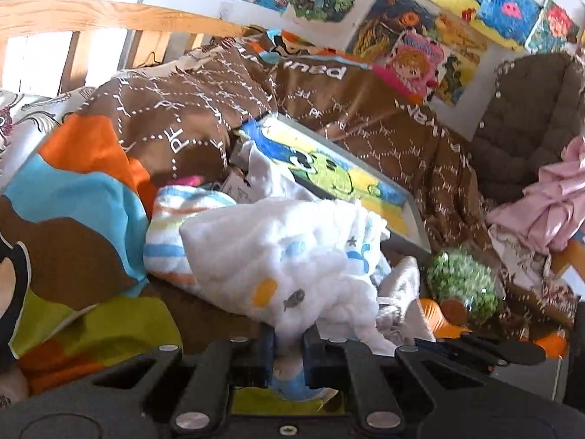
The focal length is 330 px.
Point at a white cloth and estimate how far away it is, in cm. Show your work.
Position in the image: (285, 263)
Opposite edges: (282, 198), (286, 353)
Span in the image = √((286 - 282)² + (353 - 198)²) = 155 px
Physical span ≈ 7.0 cm
Distance from the camera = focal length · physical span / span in the image = 330 · 7.0 / 155 = 14.9 cm
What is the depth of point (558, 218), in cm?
58.9
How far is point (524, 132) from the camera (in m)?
0.816
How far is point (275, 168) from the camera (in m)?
0.340
